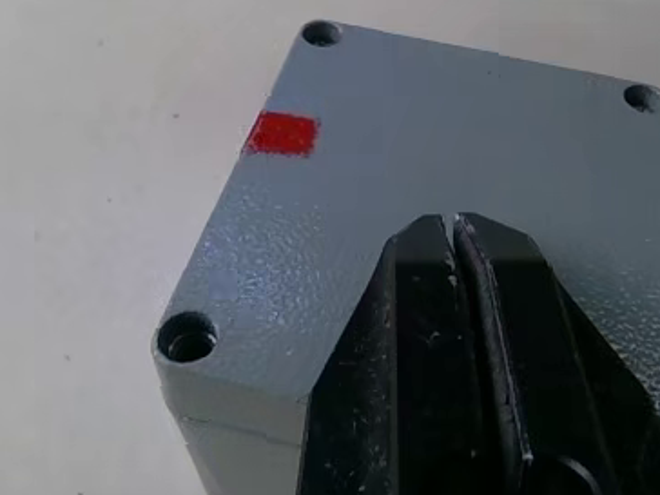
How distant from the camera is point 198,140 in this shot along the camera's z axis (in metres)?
0.194

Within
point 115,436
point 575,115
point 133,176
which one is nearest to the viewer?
point 575,115

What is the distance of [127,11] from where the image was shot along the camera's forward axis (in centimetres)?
22.6

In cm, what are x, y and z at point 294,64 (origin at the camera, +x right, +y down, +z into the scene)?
(-0.7, -3.5, 13.4)

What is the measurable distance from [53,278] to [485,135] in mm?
104

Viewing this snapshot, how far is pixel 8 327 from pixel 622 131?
0.132m

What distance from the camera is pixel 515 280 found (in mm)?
79

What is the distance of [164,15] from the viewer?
0.225 metres

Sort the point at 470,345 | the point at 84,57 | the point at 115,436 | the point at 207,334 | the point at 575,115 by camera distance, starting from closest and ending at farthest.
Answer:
1. the point at 470,345
2. the point at 207,334
3. the point at 575,115
4. the point at 115,436
5. the point at 84,57

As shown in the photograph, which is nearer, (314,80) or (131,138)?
(314,80)

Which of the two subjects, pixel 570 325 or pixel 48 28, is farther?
pixel 48 28

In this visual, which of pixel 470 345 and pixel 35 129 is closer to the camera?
pixel 470 345

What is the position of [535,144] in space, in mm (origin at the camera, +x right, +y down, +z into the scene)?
(36, -18, 121)

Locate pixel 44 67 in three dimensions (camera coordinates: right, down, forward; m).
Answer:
(-0.083, -0.052, 0.209)

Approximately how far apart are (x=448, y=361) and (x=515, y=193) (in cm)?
5.4

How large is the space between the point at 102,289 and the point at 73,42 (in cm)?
9.0

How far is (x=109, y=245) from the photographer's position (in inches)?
6.84

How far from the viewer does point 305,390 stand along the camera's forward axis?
0.309ft

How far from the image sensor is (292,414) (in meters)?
0.099

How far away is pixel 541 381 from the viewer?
6.4 cm

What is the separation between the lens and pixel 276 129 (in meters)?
0.125
